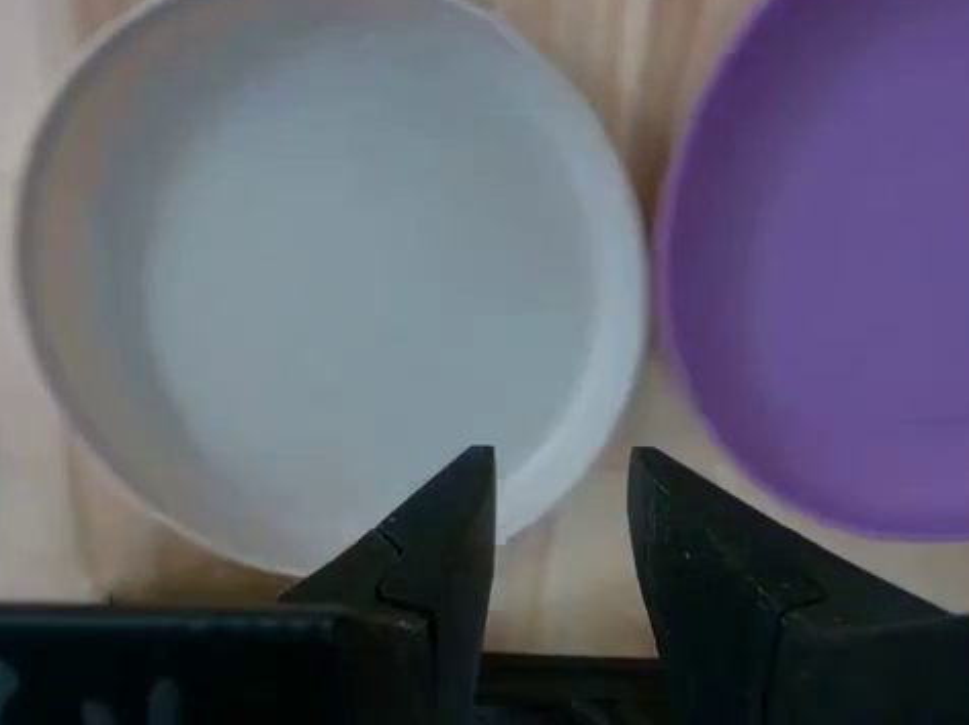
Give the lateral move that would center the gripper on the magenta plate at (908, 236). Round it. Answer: It's 12 cm right.
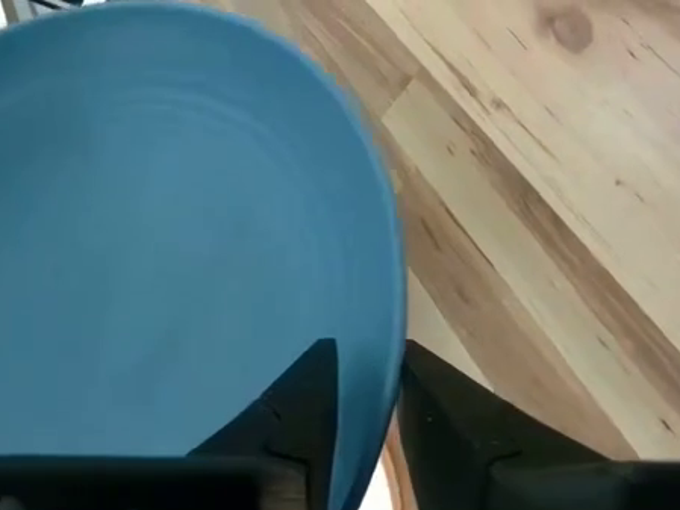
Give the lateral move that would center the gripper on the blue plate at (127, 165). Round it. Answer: It's 8 cm left.
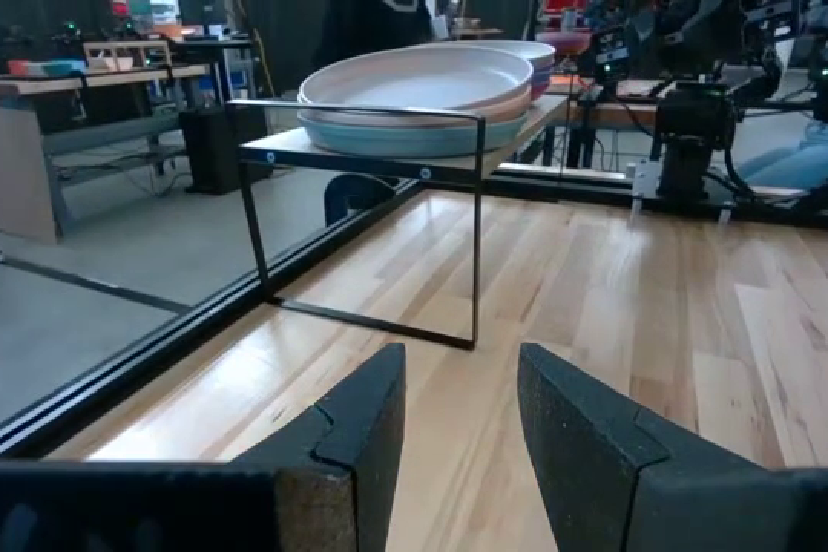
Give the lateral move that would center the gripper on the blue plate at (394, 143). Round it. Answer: It's 3 cm left.
